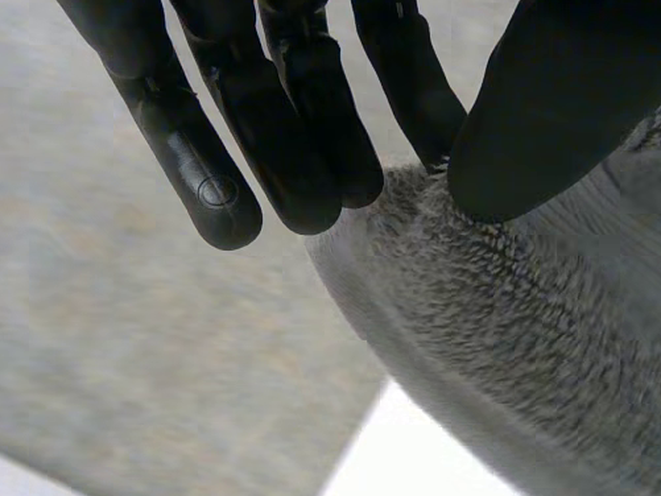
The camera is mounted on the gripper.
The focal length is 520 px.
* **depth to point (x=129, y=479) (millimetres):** 678
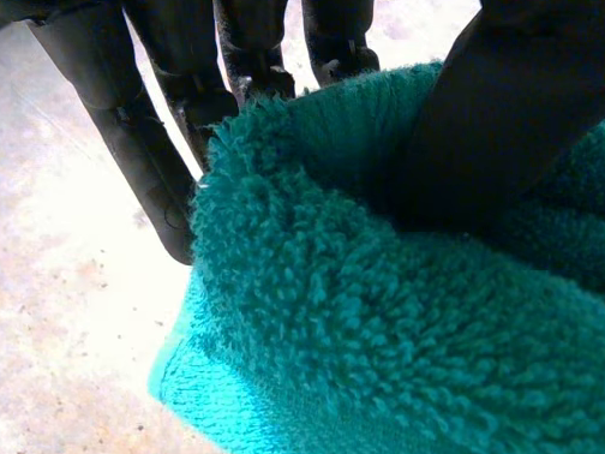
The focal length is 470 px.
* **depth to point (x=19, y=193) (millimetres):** 967
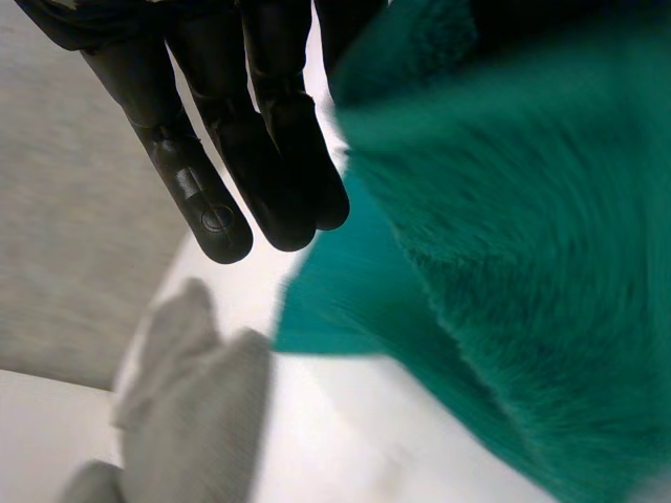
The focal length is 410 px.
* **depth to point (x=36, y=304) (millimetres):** 601
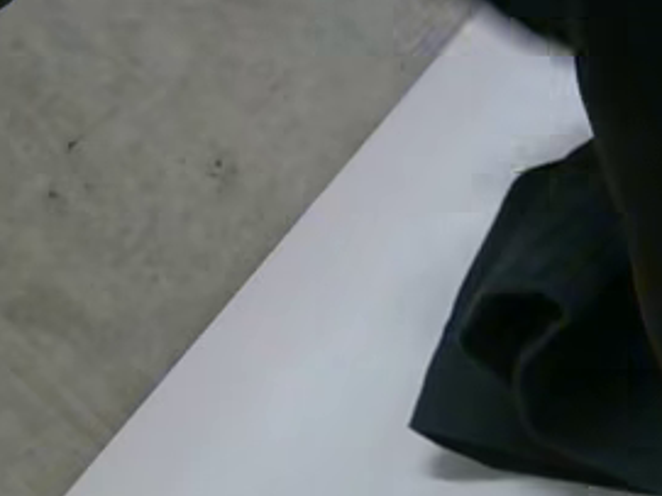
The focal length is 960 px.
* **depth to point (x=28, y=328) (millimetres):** 656
